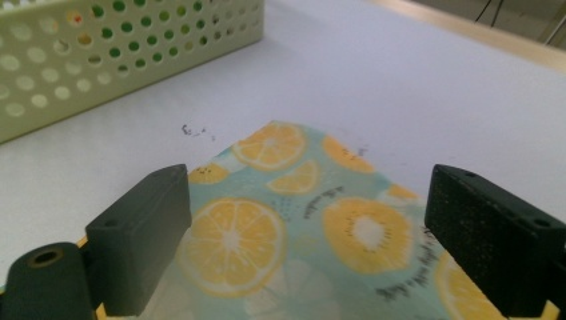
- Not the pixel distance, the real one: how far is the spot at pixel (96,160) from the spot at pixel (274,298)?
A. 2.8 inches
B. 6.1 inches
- B
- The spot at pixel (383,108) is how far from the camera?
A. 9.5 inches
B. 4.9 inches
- A
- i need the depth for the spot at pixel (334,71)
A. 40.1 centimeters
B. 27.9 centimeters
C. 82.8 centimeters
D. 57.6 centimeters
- B
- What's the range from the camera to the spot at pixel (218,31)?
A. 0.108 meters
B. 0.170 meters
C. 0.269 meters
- C
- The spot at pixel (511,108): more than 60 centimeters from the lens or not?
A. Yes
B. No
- B
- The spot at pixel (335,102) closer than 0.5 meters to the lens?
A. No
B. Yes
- B
